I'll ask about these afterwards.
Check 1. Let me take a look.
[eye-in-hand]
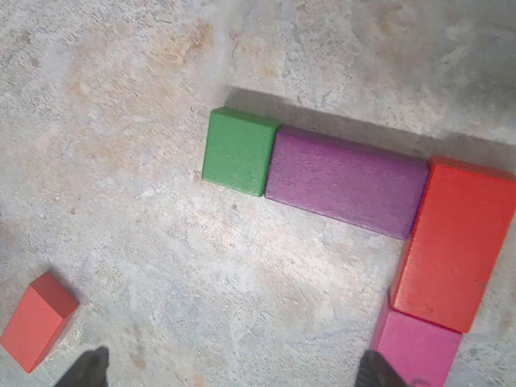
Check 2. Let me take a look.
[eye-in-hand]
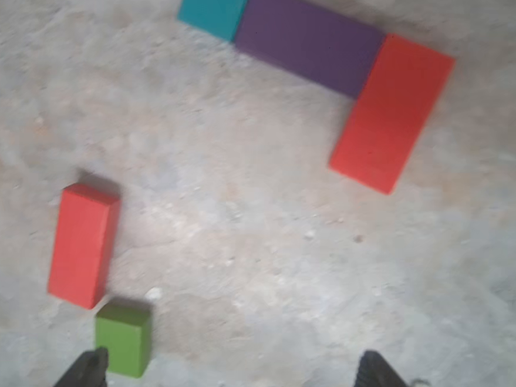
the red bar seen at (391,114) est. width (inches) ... 1.2
